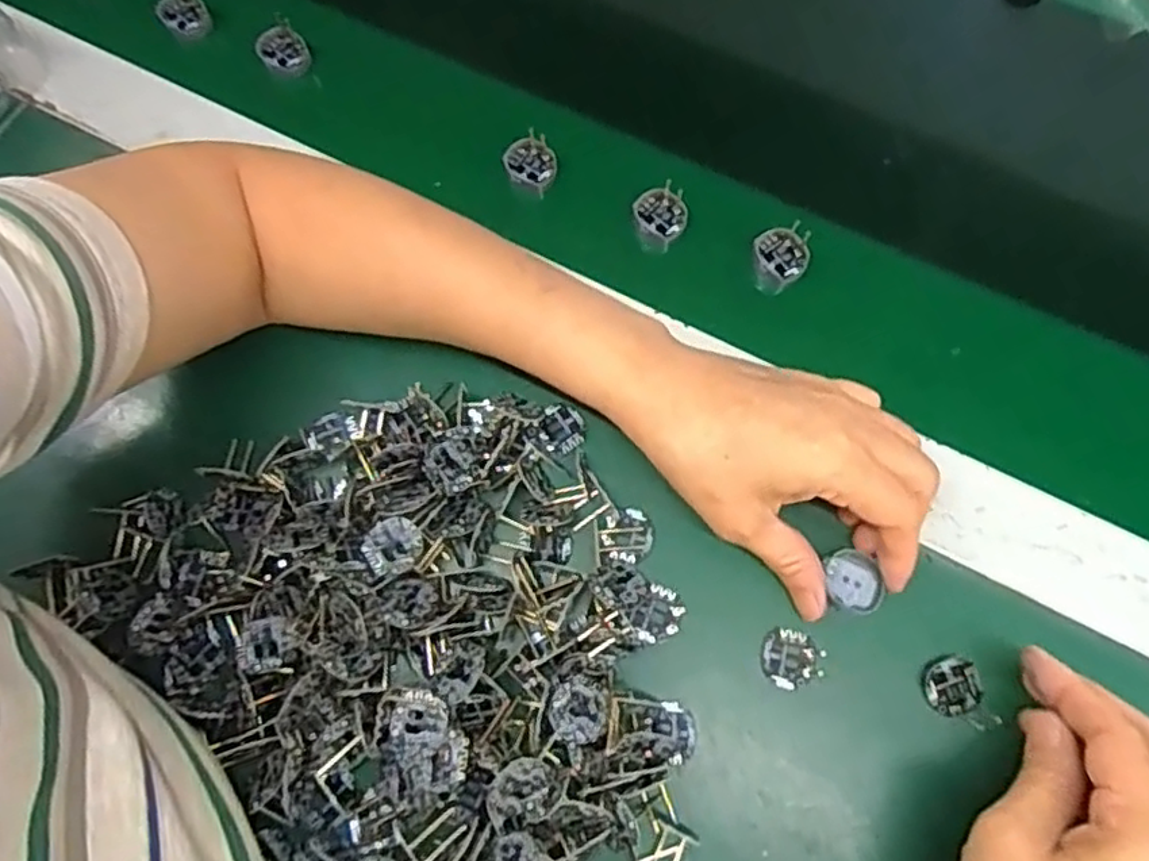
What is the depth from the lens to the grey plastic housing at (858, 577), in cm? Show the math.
Edges: (853, 548), (853, 613)
Physical size parallel to the image plane ≈ 2.9 cm
Size in pixels = 613 − 548 = 65 px
Focal length ≈ 800 px
Depth = focal length × physical size / size in pixels = 800 × 2.9 / 65 = 35.7 cm
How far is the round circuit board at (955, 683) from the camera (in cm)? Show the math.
Edges: (920, 687), (983, 687)
Physical size parallel to the image plane ≈ 2.6 cm
Size in pixels = 983 − 920 = 63 px
Depth = focal length × physical size / size in pixels = 800 × 2.6 / 63 = 33.0 cm
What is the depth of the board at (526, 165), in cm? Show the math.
Edges: (514, 140), (548, 190)
Physical size parallel to the image plane ≈ 3.4 cm
Size in pixels = √((548 − 514)² + (190 − 140)²) = 60 px
Depth = focal length × physical size / size in pixels = 800 × 3.4 / 60 = 45.3 cm
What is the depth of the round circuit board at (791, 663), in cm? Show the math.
Edges: (791, 629), (791, 691)
Physical size parallel to the image plane ≈ 2.7 cm
Size in pixels = 691 − 629 = 62 px
Depth = focal length × physical size / size in pixels = 800 × 2.7 / 62 = 34.8 cm
